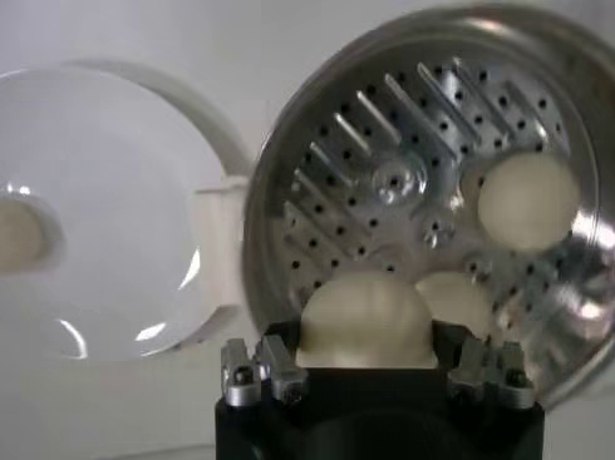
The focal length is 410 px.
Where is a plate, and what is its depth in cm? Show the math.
Pixel: (63, 139)
Endpoints: (81, 69), (81, 359)
Size in pixels = 359 − 69 = 290 px
True size ≈ 32.3 cm
Depth = focal length × true size ÷ size in pixels = 410 × 32.3 ÷ 290 = 45.7 cm
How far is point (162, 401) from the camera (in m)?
0.518
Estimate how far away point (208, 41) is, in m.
0.415
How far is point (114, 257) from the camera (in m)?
0.463
